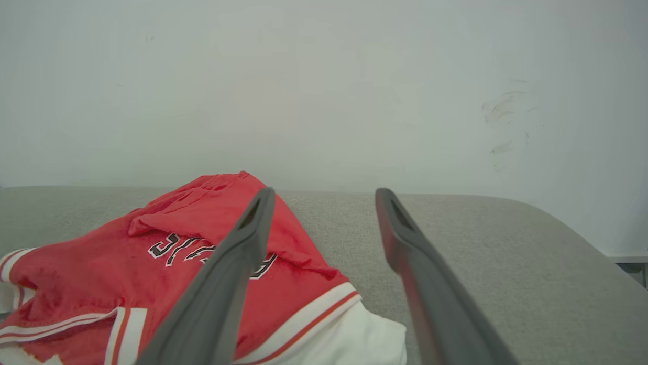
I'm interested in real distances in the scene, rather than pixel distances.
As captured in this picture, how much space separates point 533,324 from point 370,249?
15.6 cm

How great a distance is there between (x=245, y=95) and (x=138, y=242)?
369 mm

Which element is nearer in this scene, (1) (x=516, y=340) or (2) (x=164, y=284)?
(1) (x=516, y=340)

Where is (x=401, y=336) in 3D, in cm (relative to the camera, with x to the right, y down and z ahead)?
(5.6, 11.2, 18.4)

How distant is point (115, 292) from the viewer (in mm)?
216

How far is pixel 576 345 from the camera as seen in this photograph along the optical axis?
0.640ft

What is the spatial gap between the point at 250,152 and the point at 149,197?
9.50 inches

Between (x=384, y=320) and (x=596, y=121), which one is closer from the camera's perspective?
(x=384, y=320)

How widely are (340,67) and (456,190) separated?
1.289ft

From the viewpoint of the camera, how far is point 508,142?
1.838ft

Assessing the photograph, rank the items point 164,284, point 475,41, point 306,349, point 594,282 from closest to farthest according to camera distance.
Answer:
point 306,349, point 164,284, point 594,282, point 475,41

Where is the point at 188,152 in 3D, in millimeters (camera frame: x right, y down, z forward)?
(-327, -73, 609)

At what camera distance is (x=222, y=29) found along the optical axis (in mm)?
492

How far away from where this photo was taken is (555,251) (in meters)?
0.30

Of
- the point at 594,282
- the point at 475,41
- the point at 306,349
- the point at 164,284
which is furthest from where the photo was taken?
the point at 475,41

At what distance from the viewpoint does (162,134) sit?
1.945ft

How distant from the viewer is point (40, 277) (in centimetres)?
21.8

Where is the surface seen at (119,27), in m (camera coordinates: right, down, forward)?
(-0.420, -0.320, 0.499)

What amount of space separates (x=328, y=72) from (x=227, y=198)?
32.3cm

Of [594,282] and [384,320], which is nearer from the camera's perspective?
[384,320]

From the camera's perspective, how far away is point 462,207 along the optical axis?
1.273 feet

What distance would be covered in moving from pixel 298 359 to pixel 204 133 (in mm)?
538

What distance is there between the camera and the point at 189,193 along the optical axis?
1.305 feet
